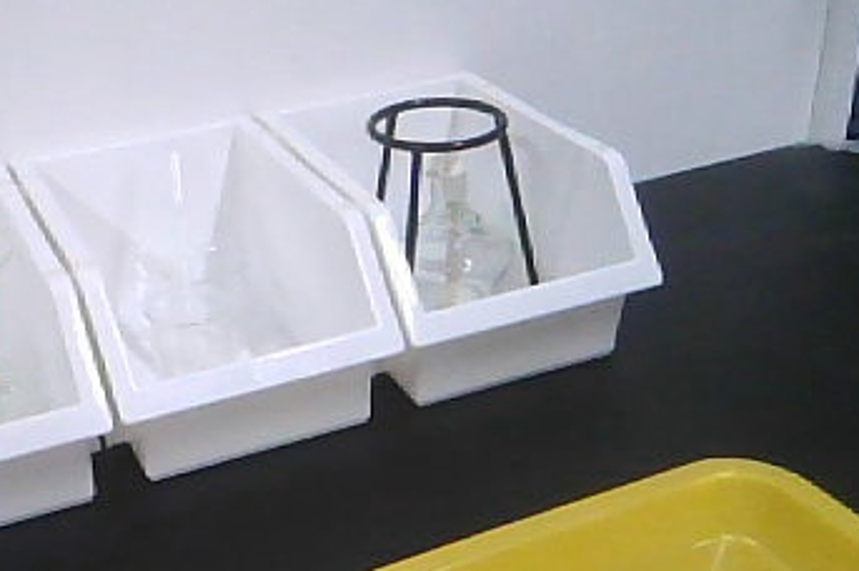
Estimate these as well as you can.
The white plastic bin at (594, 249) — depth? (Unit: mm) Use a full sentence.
The image puts the white plastic bin at (594, 249) at a depth of 713 millimetres.

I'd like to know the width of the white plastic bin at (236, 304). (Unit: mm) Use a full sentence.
The width across the white plastic bin at (236, 304) works out to 152 millimetres.

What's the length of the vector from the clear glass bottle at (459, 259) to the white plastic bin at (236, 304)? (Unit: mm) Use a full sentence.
The white plastic bin at (236, 304) lies at a distance from the clear glass bottle at (459, 259) of about 144 millimetres.

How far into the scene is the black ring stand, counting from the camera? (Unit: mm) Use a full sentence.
In camera coordinates, the black ring stand has a depth of 759 millimetres.

